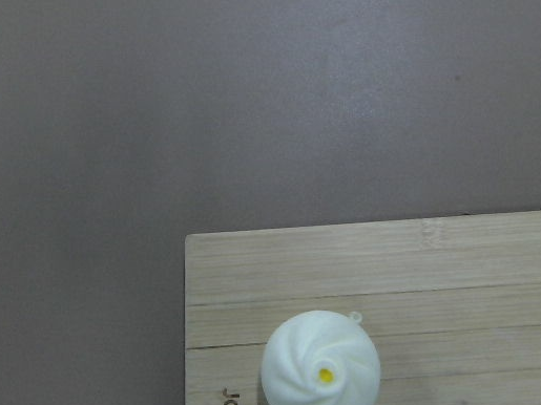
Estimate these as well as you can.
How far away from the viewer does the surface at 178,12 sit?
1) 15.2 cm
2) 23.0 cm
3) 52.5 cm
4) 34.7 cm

4)

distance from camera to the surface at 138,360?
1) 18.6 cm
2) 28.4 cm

2)

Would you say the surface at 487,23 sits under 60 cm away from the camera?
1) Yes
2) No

1)

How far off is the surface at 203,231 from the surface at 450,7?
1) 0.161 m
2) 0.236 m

2)

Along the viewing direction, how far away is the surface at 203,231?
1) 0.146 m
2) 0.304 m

2)

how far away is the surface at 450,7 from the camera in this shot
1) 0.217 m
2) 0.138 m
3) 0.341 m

3)

